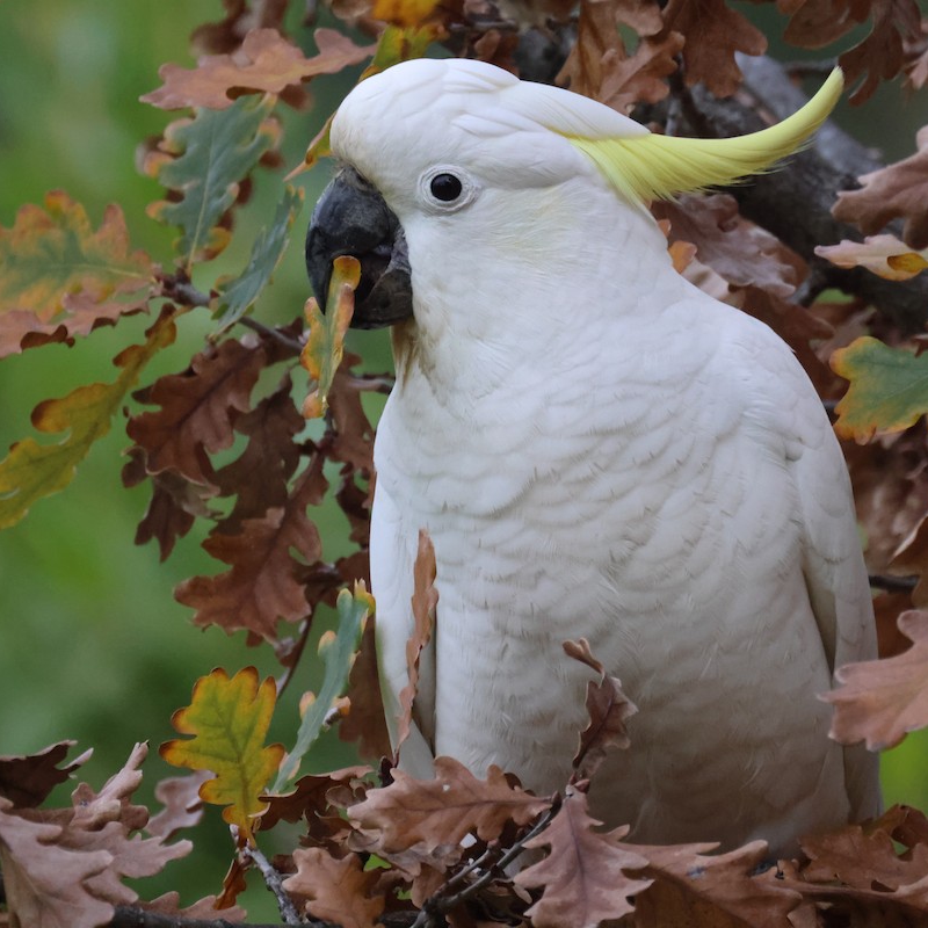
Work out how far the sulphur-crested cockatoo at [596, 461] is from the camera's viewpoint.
84.4 cm
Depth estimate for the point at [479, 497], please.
85.6 cm
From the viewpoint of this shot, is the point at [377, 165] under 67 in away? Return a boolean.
True
